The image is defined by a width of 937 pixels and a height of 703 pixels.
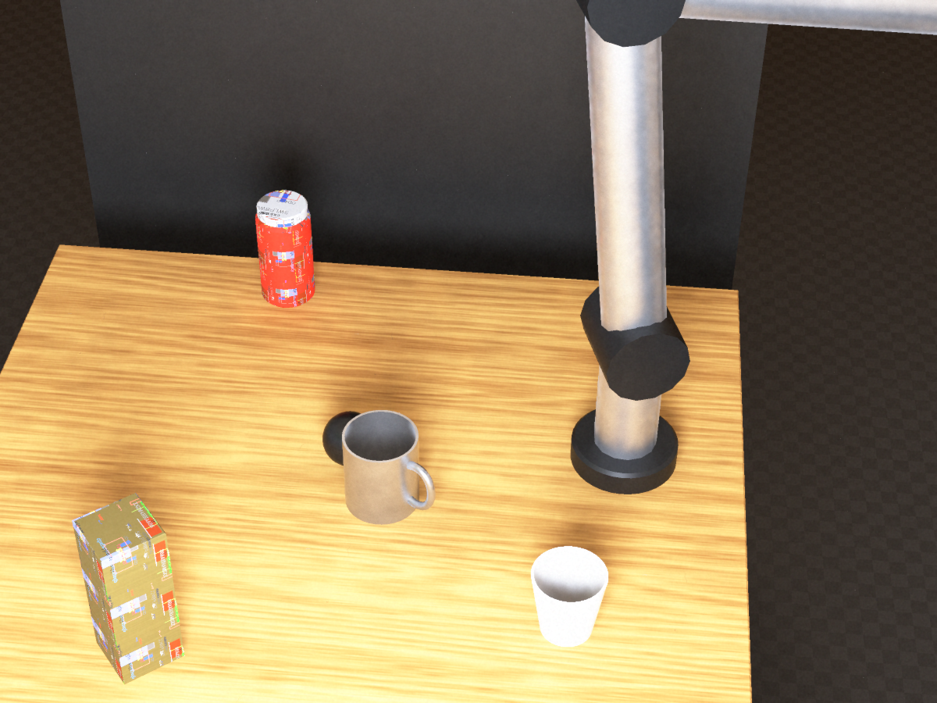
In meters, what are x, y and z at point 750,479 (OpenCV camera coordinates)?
(0.488, 0.222, 2.998)

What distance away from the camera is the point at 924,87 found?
3.968 metres

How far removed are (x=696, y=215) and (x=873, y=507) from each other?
723 mm

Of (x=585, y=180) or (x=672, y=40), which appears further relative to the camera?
(x=585, y=180)

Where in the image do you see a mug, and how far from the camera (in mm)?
[386, 479], 1981 mm

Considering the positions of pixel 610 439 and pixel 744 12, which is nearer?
pixel 744 12

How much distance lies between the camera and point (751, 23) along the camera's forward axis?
7.592 feet

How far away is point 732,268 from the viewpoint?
258.0 centimetres

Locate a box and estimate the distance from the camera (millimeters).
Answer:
(130, 587), 1765 millimeters

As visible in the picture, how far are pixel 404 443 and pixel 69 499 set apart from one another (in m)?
0.403

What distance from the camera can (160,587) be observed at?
1.792 metres

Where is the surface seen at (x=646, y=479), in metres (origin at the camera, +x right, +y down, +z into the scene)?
(0.210, 0.151, 2.052)

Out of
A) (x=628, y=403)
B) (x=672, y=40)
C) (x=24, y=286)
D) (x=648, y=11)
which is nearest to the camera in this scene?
(x=648, y=11)

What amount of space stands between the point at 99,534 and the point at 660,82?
28.55 inches

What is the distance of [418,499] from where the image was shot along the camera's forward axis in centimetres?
204.9

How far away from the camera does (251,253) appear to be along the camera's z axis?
8.698 ft

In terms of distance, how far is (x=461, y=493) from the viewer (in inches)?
81.42

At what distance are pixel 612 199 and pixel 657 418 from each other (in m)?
0.344

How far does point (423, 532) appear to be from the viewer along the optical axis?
2.019 m
